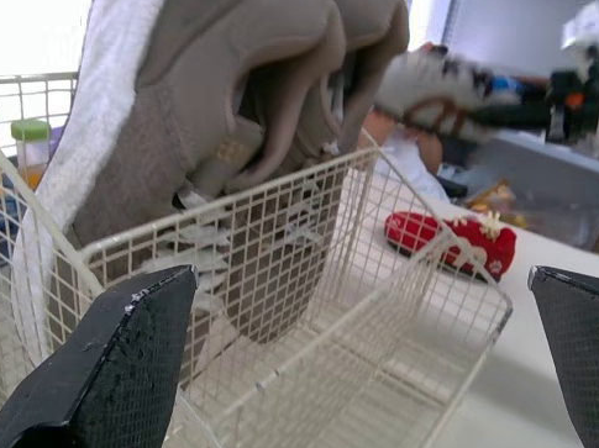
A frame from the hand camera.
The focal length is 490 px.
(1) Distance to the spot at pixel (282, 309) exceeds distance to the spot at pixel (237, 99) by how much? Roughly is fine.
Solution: Close to 139 mm.
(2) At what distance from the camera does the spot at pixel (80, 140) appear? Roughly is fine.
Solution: The spot at pixel (80, 140) sits about 241 mm away.
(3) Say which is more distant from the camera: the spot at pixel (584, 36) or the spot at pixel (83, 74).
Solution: The spot at pixel (584, 36) is more distant.
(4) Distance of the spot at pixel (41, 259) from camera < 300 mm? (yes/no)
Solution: Yes.
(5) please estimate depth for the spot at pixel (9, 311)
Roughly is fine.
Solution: Around 268 mm.
